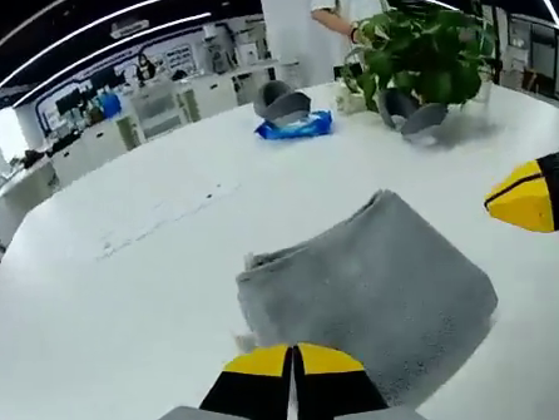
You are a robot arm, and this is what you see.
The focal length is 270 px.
Pick the farther one: the potted green plant at (420, 45) or the spot at (157, 48). The spot at (157, 48).
Of the two, the folded grey terry towel at (370, 290) and the round white table at (100, 321), which one is farther back? The round white table.
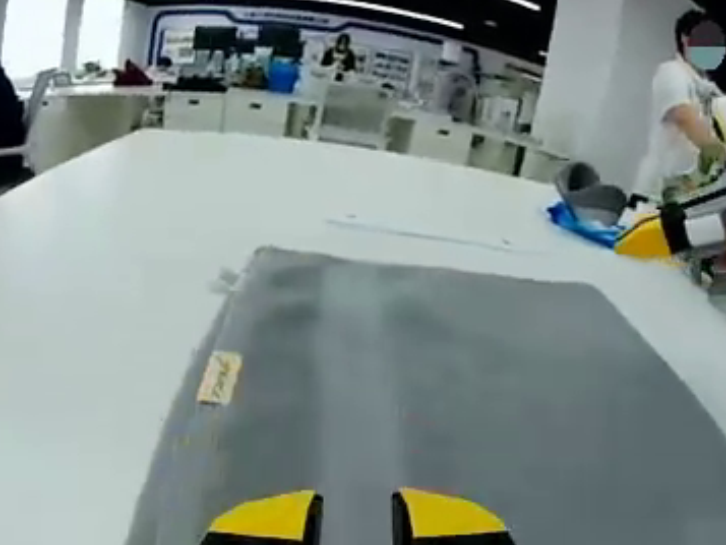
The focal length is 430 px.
Pick the farther one: the small tan label at (220, 377) or the spot at (472, 19). The spot at (472, 19).
Of the two, the large white counter at (45, 332) and the spot at (31, 145), which one is farther back? The spot at (31, 145).
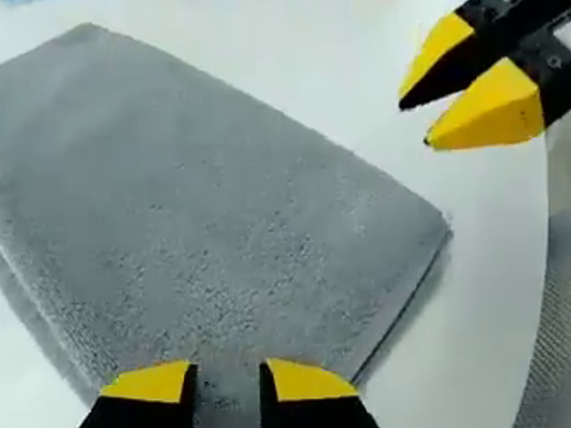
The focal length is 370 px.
Pick the farther one: the grey towel at (171, 210) or the spot at (398, 112). The spot at (398, 112).
Of the two, the spot at (160, 155) and the spot at (384, 327), which one is farther back? The spot at (160, 155).
